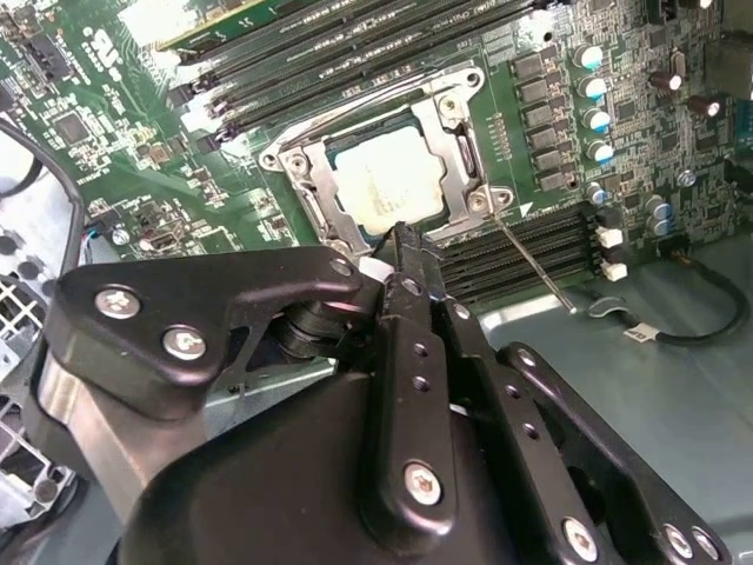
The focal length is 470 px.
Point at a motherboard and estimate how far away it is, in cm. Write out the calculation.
Position in the image: (215, 126)
Opposite edges: (53, 153), (737, 153)
Apparent size = 737 - 53 = 684 px
Real size ≈ 30.8 cm
Distance = focal length * real size / apparent size = 470 * 30.8 / 684 = 21.2 cm
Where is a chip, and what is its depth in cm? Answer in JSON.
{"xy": [68, 126], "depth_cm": 20.1}
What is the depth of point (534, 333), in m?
0.24
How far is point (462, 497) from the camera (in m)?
0.07
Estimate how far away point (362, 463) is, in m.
0.07
